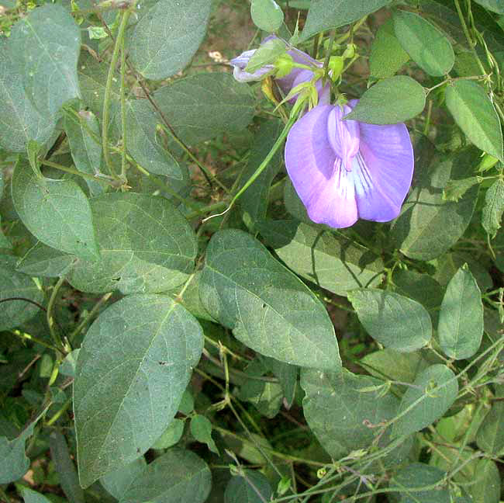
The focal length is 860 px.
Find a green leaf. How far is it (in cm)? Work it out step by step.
Position in the image: (131, 380)
Endpoints: (84, 486), (167, 296)
Size in the image = √((167 − 84)² + (486 − 296)²) = 207 px
Actual size ≈ 6.0 cm
Distance from the camera = focal length × actual size / size in the image = 860 × 6.0 / 207 = 24.9 cm
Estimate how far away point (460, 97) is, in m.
0.24
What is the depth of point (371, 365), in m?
0.29
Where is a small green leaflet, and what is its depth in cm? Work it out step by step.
Position in the image: (266, 303)
Endpoints: (207, 248), (336, 369)
Size in the image = √((336 − 207)² + (369 − 248)²) = 177 px
Actual size ≈ 5.2 cm
Distance from the camera = focal length × actual size / size in the image = 860 × 5.2 / 177 = 25.3 cm
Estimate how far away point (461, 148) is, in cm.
28.0
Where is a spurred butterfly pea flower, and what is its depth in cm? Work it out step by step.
Position in the image: (349, 167)
Endpoints: (287, 137), (406, 193)
Size in the image = √((406 − 287)² + (193 − 137)²) = 132 px
Actual size ≈ 3.6 cm
Distance from the camera = focal length × actual size / size in the image = 860 × 3.6 / 132 = 23.5 cm
